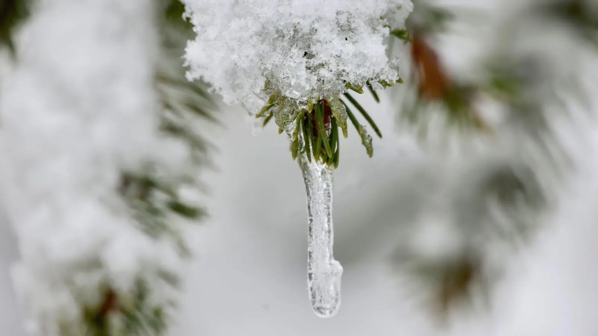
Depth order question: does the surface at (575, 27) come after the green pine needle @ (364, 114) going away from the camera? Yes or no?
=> yes
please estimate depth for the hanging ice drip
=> 112 mm
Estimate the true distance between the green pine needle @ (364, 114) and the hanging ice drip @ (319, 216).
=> 25 mm
